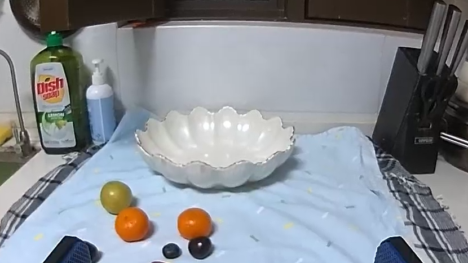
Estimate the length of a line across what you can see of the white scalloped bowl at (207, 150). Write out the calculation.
True size ≈ 27.1 cm
Opposite edges: (139, 149), (293, 146)
Size in the image = √((293 − 139)² + (149 − 146)²) = 154 px
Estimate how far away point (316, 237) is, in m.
0.433
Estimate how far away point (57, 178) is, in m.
0.564
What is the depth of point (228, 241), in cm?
42.9
